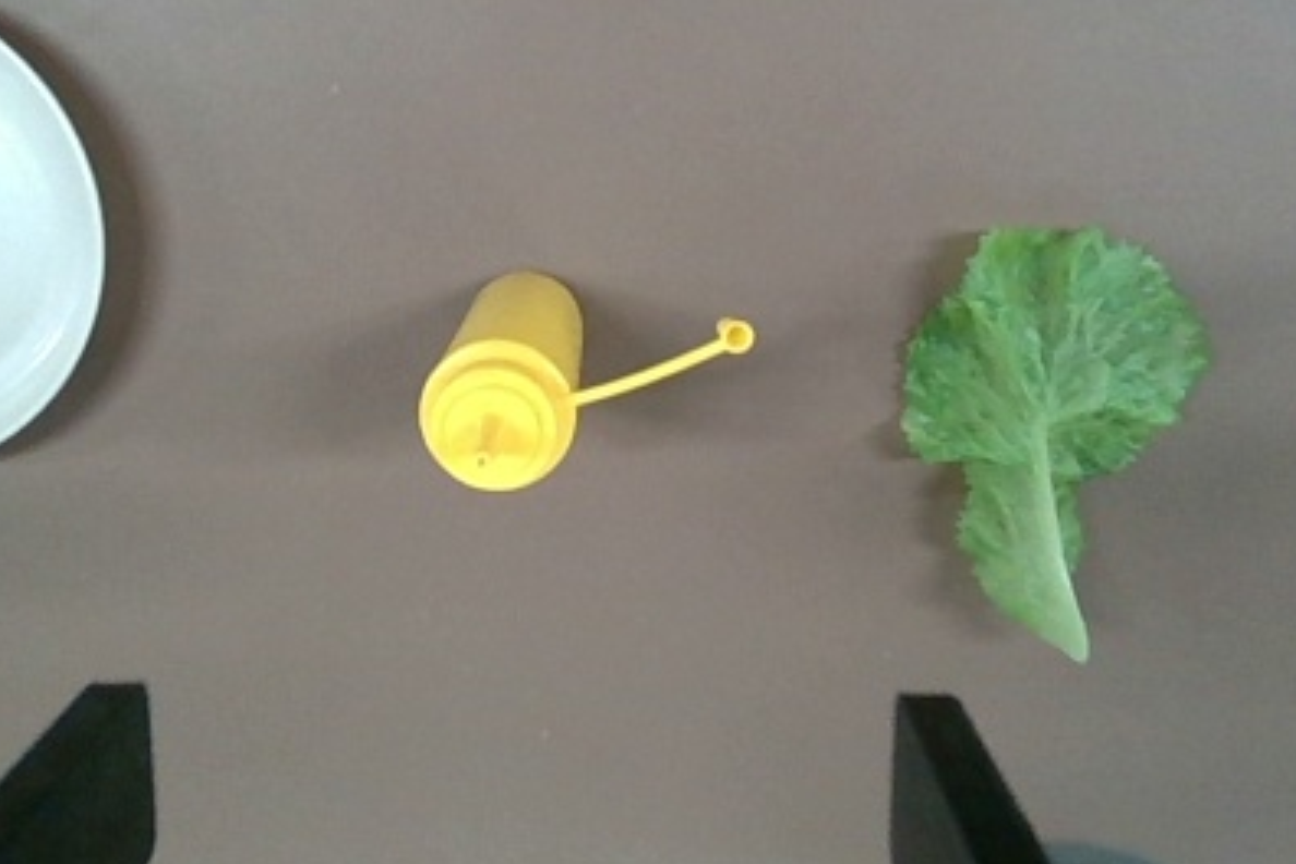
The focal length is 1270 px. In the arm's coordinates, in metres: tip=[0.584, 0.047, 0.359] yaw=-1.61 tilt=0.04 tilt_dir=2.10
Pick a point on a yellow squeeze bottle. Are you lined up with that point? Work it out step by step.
Yellow squeeze bottle: at (502, 400)
Going straight down, the gripper lands at: (610, 287)
Error right in the image ≈ -0.028 m
Error up in the image ≈ -0.010 m
Image right, in the arm's axes = (cos(yaw), sin(yaw)) = (cos(-1.61), sin(-1.61)) = (-0.039, -0.999)
Image up, in the arm's axes = (-sin(yaw), cos(yaw)) = (0.999, -0.039)
Move = error right × image right + error up × image up = -0.028 × (-0.039, -0.999) + (-0.010) × (0.999, -0.039) = (-0.009, 0.028) m
New position = tip + move = (0.584, 0.047) + (-0.009, 0.028) = (0.575, 0.075) m
Distance to move = √((-0.009)² + 0.028²) = 0.029 m
Lined up (within 0.02 m)? 0.029 ≥ 0.02, so no
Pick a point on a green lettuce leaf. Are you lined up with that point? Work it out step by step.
Green lettuce leaf: at (1048, 368)
Going straight down, the gripper lands at: (610, 287)
Error right in the image ≈ 0.173 m
Error up in the image ≈ -0.031 m
Image right, in the arm's axes = (cos(yaw), sin(yaw)) = (cos(-1.61), sin(-1.61)) = (-0.039, -0.999)
Image up, in the arm's axes = (-sin(yaw), cos(yaw)) = (0.999, -0.039)
Move = error right × image right + error up × image up = 0.173 × (-0.039, -0.999) + (-0.031) × (0.999, -0.039) = (-0.038, -0.172) m
New position = tip + move = (0.584, 0.047) + (-0.038, -0.172) = (0.546, -0.125) m
Distance to move = √((-0.038)² + (-0.172)²) = 0.176 m
Lined up (within 0.02 m)? 0.176 ≥ 0.02, so no
